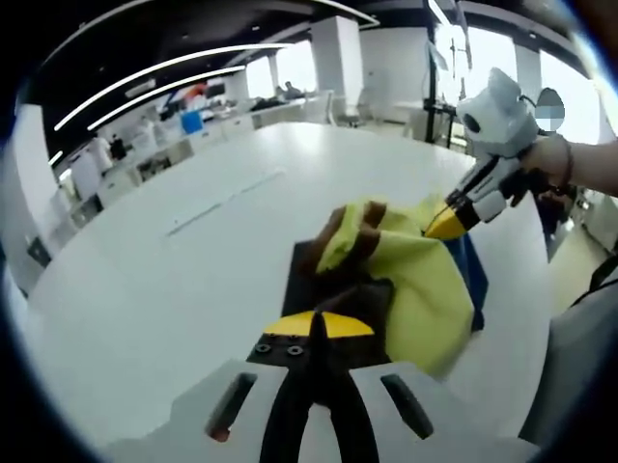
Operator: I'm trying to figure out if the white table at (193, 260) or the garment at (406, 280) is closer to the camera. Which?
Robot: garment
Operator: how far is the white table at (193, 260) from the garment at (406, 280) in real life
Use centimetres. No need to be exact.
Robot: 27
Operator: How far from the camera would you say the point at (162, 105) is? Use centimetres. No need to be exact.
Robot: 391
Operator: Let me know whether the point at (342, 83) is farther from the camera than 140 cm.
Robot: Yes.
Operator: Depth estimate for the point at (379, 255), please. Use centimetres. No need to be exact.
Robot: 16
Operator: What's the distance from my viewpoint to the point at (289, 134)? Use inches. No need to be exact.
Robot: 30
